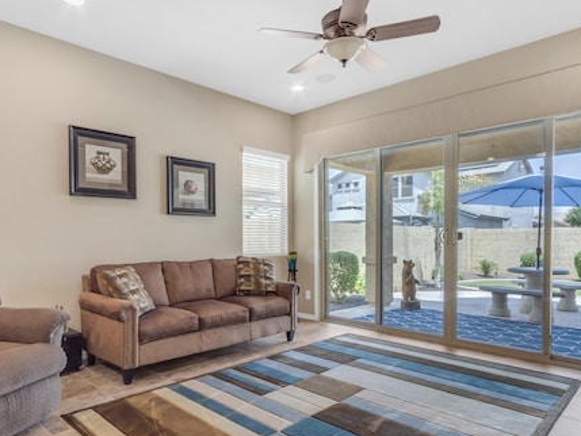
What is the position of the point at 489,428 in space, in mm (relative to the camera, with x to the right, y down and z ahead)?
(1181, 1258, 2413)

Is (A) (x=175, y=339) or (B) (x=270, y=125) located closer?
(A) (x=175, y=339)

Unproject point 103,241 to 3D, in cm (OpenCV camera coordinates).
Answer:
(-181, 23, 379)

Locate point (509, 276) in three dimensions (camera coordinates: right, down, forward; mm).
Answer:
(2149, 591, 4099)

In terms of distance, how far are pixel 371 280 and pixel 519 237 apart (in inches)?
65.6

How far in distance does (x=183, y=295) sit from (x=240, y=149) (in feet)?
6.74

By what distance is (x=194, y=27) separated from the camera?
3446 mm

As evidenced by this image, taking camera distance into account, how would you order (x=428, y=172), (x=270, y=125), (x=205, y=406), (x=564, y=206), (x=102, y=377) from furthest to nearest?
(x=270, y=125) → (x=428, y=172) → (x=564, y=206) → (x=102, y=377) → (x=205, y=406)

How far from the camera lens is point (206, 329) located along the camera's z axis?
3.51 metres

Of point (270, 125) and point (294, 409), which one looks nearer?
point (294, 409)

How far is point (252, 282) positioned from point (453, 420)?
2461 mm

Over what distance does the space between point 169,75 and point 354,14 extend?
2454mm

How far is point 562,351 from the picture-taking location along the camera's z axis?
12.3 feet

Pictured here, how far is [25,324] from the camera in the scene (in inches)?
96.2

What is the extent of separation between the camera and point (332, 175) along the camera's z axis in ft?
18.2

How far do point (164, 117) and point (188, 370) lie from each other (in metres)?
2.63

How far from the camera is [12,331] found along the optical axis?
246 centimetres

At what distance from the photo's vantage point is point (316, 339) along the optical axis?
14.6 feet

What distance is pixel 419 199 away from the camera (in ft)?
15.4

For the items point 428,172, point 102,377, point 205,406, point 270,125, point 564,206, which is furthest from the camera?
point 270,125

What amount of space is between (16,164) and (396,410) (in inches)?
137

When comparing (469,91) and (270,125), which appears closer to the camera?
(469,91)

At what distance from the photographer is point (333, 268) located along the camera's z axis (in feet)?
18.0
